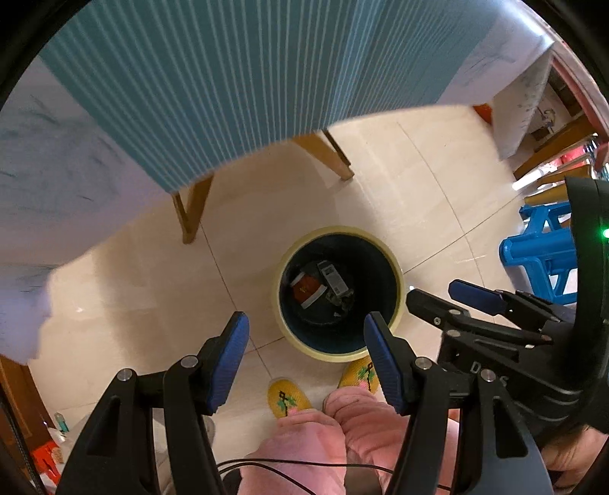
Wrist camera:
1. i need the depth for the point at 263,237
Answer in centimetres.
That's 63.0 centimetres.
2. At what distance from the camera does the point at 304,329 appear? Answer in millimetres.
It's about 500 millimetres away.
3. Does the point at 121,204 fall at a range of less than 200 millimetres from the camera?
Yes.
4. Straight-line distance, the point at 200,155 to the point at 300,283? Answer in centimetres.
Straight line: 48.0 centimetres.
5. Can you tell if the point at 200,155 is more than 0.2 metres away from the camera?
No.
